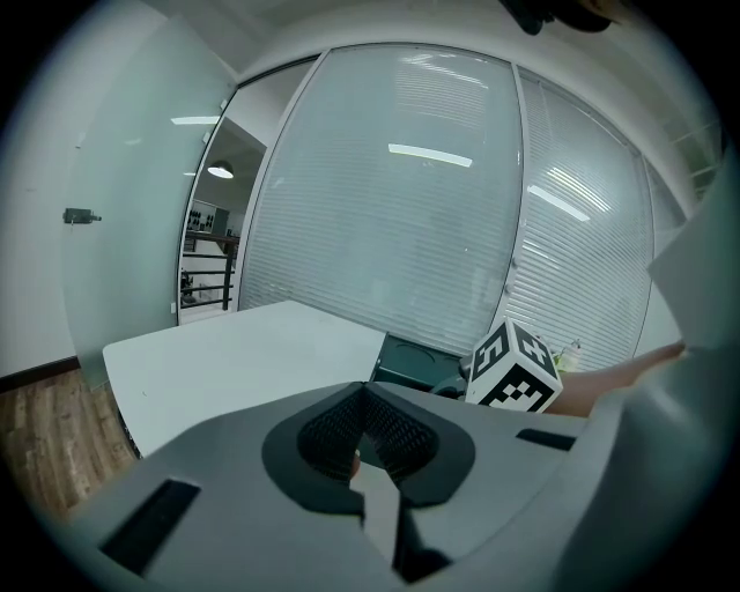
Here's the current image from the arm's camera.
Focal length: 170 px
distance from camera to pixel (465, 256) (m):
0.56
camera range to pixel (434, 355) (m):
0.37
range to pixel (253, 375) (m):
0.25
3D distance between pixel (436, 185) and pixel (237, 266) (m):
0.98
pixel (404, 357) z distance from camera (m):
0.33
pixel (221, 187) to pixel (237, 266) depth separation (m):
1.63
